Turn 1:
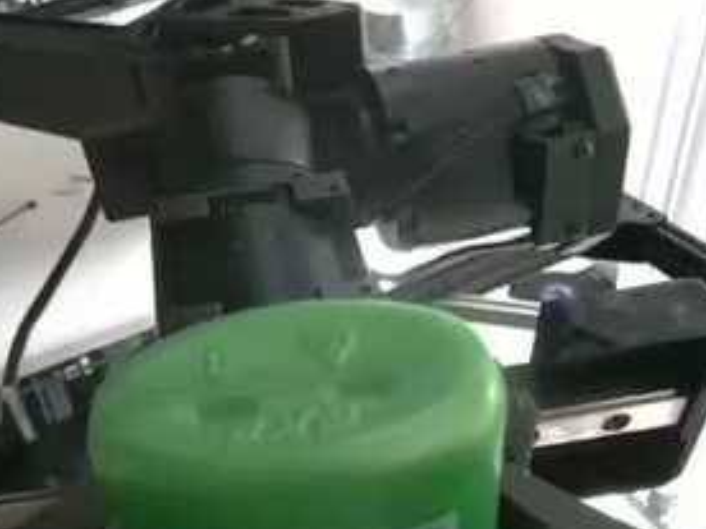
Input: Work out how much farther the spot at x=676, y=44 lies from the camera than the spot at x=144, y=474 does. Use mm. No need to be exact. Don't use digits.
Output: Two thousand forty-six millimetres
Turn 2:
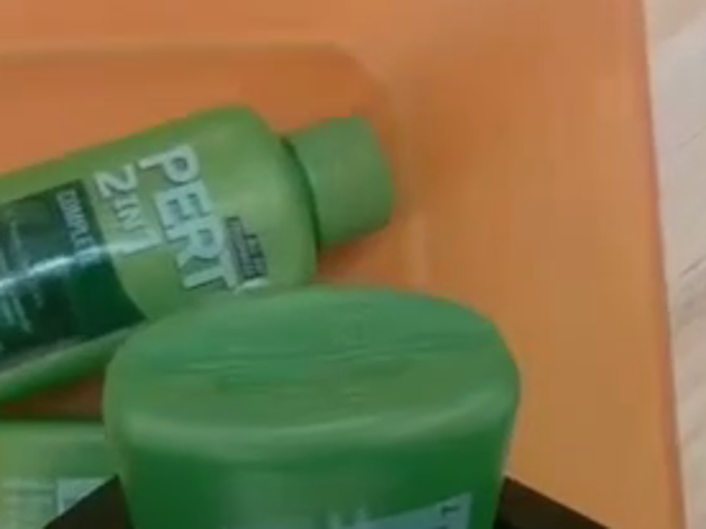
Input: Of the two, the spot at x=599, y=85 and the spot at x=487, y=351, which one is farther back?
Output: The spot at x=599, y=85
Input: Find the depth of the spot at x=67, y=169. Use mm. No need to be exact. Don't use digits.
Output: One hundred thirty-four millimetres
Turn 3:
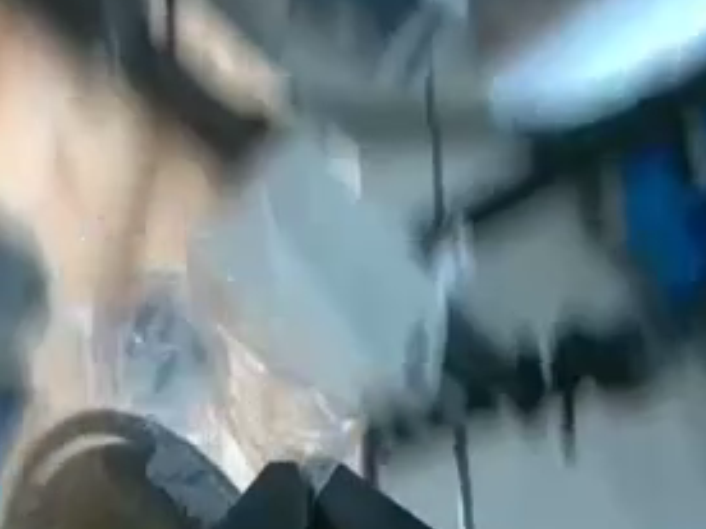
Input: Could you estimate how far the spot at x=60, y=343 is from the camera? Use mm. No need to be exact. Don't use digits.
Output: Four hundred forty-six millimetres
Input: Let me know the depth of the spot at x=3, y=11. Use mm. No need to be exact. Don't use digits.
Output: Five hundred fifty-three millimetres
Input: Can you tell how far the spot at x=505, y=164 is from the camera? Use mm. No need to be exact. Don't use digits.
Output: Seven hundred millimetres
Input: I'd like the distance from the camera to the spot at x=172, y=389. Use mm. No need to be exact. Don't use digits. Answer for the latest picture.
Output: Five hundred two millimetres
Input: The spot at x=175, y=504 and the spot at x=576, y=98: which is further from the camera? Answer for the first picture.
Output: The spot at x=576, y=98
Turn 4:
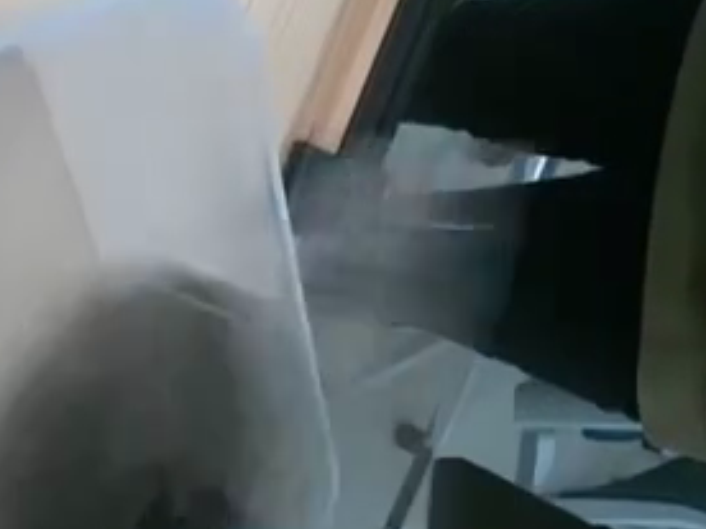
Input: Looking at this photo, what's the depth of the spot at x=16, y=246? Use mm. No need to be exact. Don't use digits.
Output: One hundred eighty-seven millimetres
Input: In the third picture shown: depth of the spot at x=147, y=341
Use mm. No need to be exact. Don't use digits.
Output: Five hundred five millimetres
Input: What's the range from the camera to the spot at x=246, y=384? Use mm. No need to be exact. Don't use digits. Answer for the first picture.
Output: Seventy-eight millimetres
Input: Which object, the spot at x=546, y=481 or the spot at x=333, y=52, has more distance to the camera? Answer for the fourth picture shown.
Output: The spot at x=546, y=481
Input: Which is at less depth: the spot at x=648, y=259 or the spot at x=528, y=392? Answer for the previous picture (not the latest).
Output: The spot at x=528, y=392
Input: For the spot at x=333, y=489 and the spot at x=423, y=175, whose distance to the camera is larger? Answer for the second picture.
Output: The spot at x=423, y=175
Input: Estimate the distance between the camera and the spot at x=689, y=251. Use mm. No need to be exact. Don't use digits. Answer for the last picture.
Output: Four hundred thirty-eight millimetres
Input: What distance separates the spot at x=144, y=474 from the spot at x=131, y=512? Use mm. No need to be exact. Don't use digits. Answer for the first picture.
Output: Six millimetres
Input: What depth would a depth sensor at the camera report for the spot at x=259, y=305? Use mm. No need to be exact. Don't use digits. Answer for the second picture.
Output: Eighty-eight millimetres
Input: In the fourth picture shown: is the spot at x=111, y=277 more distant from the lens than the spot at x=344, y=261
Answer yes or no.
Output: No
